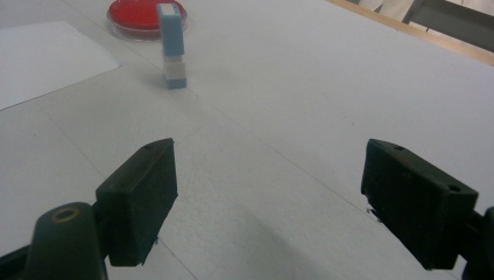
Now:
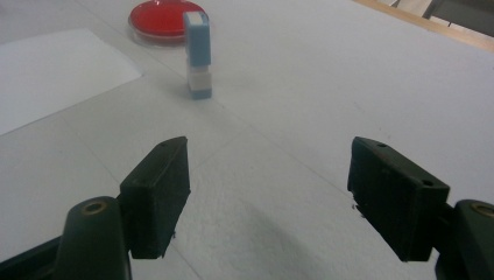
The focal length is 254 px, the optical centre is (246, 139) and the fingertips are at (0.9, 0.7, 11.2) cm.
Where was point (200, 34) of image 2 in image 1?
[173, 25]
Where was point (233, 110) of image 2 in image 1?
[207, 98]
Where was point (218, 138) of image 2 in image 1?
[191, 124]
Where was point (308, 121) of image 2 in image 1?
[279, 111]
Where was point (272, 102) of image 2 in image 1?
[245, 92]
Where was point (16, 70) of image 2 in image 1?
out of view
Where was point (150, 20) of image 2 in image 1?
[128, 14]
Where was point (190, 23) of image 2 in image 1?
[162, 14]
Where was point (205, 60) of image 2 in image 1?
[178, 49]
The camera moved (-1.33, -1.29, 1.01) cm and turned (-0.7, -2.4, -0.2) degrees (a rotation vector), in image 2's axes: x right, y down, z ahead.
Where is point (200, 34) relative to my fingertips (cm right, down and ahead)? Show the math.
Match in image 1: (173, 25)
Lens distortion: small
With the camera's turn undone = (173, 25) rotated by (0.7, 2.4, 0.2) degrees = (184, 22)
Parallax in x = 184 - 200 = -16 px
Pixels from centre = 184 - 246 = -62 px
Depth = (focal length * move right - pixels from centre * move ahead) / parallax = (254 * (-1.33) - (-62) * 1.01) / (-16) = (-337.82 - (-62.62)) / (-16) = -275.2 / (-16) = 17.2 cm
Right of the camera = (x - centre x) * depth / focal length = (200 - 246) * 17.2 / 254 = -3.1 cm
Down from the camera = (y - centre y) * depth / focal length = (34 - 139) * 17.2 / 254 = -7.1 cm
Offset = (right, down, depth) - fingertips = (-3.1, -7.1, 17.2) - (0.9, 0.7, 11.2) = (-4.0, -7.8, 6.0) cm
Between the fingers? no
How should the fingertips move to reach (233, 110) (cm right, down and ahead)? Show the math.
Match in image 1: (207, 98)
Lens distortion: small
With the camera's turn undone = (207, 98) rotated by (0.7, 2.4, 0.2) degrees = (218, 95)
Parallax in x = 218 - 233 = -15 px
Pixels from centre = 218 - 246 = -28 px
Depth = (focal length * move right - pixels from centre * move ahead) / parallax = (254 * (-1.33) - (-28) * 1.01) / (-15) = (-337.82 - (-28.28)) / (-15) = -309.54 / (-15) = 20.6 cm
Right of the camera = (x - centre x) * depth / focal length = (233 - 246) * 20.6 / 254 = -1.1 cm
Down from the camera = (y - centre y) * depth / focal length = (110 - 139) * 20.6 / 254 = -2.4 cm
Offset = (right, down, depth) - fingertips = (-1.1, -2.4, 20.6) - (0.9, 0.7, 11.2) = (-2.0, -3.1, 9.4) cm
Between the fingers? no
